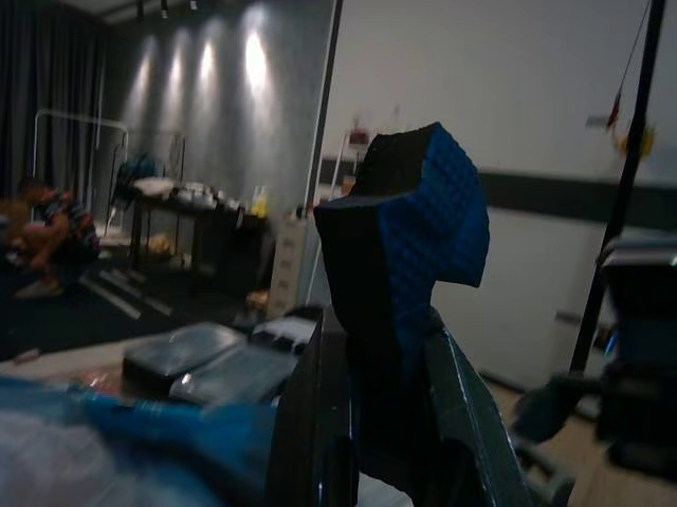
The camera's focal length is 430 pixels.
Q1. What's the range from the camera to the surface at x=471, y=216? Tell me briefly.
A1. Maybe 79 mm.

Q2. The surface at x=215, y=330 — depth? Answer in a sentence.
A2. I'd say 640 mm.

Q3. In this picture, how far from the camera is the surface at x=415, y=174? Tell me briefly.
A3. Around 70 mm.

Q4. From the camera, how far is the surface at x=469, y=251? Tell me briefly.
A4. Depth: 79 mm.

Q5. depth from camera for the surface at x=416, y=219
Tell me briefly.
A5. Roughly 68 mm.

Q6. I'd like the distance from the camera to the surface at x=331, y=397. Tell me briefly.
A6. Depth: 65 mm.

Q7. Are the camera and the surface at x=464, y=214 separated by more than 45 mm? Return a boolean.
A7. true

